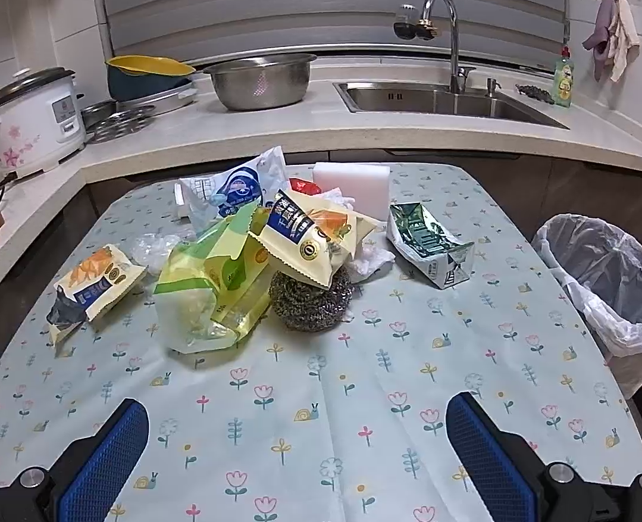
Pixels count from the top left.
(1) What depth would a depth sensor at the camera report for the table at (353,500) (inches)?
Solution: 8.2 inches
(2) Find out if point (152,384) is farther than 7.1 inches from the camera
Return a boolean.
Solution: true
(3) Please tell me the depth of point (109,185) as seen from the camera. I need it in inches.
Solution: 25.9 inches
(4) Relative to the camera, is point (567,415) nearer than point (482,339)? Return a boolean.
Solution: true
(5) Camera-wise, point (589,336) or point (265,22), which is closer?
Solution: point (589,336)
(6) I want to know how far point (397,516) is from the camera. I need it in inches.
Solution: 7.7 inches
